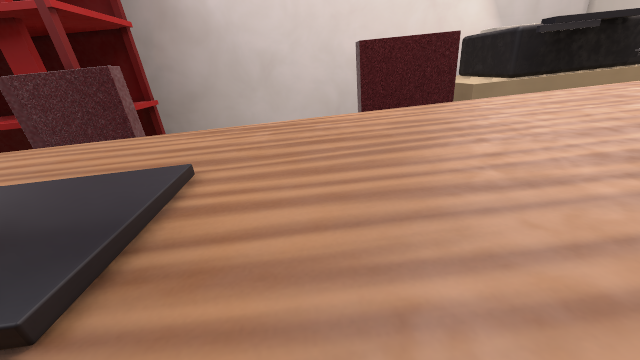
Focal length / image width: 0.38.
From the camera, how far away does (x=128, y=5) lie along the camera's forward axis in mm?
1683

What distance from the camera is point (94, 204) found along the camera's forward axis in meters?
0.24

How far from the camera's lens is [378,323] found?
0.12 meters

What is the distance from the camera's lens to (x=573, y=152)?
0.29 meters

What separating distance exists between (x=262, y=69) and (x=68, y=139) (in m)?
1.20

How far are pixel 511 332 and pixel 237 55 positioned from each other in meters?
2.10

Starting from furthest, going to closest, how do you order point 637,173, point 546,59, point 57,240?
point 546,59 > point 637,173 > point 57,240

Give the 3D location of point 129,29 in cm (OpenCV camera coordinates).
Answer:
(-116.8, -92.3, 158.4)

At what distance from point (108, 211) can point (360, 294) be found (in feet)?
0.74

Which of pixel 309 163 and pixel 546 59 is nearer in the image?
pixel 309 163

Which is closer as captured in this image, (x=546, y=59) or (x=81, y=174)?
(x=81, y=174)

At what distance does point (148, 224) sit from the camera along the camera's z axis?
0.23m

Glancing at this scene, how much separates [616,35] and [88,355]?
2.14 metres

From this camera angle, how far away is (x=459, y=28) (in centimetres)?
191.1

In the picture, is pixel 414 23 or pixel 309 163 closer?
pixel 309 163

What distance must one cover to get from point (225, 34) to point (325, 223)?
2.01 m

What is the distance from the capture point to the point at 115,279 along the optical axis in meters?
0.17

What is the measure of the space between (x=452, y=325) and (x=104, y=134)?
5.006 ft

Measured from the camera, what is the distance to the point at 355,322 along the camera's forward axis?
0.12m

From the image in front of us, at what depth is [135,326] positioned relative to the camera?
134 mm

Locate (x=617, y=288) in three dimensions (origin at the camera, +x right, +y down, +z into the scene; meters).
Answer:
(0.147, 0.054, 0.128)

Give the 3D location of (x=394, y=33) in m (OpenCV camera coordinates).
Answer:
(0.544, -1.069, 1.885)

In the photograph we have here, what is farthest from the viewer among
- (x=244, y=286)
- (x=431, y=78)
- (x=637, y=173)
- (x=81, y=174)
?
(x=431, y=78)
